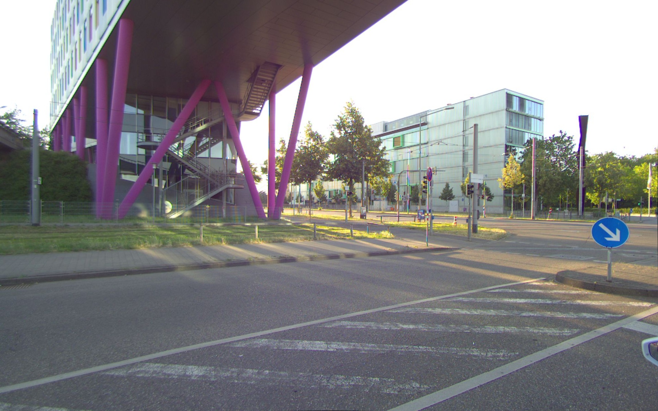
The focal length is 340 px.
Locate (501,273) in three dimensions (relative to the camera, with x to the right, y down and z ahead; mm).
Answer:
(4033, 1490, 7991)

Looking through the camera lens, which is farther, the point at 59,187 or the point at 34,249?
the point at 59,187

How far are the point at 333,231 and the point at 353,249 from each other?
7.24 metres

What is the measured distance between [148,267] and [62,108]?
47515 millimetres

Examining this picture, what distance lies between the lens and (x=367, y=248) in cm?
1207

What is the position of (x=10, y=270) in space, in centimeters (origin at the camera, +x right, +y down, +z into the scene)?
(-684, 129, 718)

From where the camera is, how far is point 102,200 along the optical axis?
24.1 meters

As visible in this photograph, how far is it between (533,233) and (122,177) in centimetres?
3507

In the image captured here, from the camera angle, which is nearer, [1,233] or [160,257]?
[160,257]

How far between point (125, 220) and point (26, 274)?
1758 cm

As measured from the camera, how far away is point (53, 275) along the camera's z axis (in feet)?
23.6

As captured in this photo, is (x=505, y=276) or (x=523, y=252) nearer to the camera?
(x=505, y=276)

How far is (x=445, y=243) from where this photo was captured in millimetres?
15168

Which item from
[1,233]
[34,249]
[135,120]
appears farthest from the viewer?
[135,120]

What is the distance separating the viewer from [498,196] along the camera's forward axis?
244 ft

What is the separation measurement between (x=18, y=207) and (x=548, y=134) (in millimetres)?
82858

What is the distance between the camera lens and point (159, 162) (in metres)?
29.7

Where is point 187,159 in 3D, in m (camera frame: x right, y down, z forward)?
(-13.34, -4.32, 31.17)

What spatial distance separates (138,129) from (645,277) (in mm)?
33612

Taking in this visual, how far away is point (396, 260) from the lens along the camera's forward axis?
10118 millimetres

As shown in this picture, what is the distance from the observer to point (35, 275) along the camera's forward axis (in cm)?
700

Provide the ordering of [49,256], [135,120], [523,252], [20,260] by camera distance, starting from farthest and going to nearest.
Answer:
[135,120] → [523,252] → [49,256] → [20,260]

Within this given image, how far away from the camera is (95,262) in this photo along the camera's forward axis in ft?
27.4
